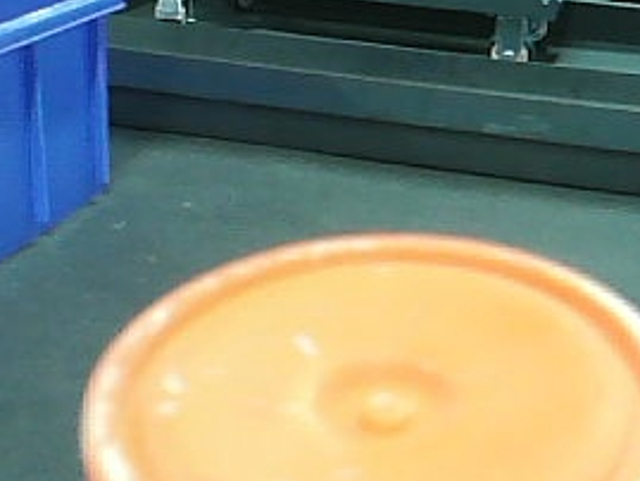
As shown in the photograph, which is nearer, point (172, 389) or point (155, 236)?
point (172, 389)

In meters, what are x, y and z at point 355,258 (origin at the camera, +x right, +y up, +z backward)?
(0.004, -0.002, -0.116)

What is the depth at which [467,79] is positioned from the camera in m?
1.21

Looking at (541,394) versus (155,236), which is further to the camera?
(155,236)

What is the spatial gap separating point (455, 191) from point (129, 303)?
0.34 meters

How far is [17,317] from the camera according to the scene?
797 mm

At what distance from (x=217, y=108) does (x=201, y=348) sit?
1.05 metres

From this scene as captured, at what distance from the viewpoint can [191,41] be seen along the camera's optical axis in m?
1.23

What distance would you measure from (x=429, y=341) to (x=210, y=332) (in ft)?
0.06

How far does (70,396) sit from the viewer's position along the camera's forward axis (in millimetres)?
705

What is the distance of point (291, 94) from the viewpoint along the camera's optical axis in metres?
1.11

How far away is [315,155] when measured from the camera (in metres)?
1.11

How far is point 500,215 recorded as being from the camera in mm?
983

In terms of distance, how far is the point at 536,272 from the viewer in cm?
11.1

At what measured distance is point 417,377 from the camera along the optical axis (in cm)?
9.7

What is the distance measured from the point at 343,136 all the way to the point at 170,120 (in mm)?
178

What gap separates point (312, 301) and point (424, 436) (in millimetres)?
22

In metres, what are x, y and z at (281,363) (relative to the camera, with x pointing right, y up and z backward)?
(-0.003, -0.010, -0.099)

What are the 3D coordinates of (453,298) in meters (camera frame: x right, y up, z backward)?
(0.012, -0.005, -0.108)

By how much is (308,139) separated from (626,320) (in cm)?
102.0
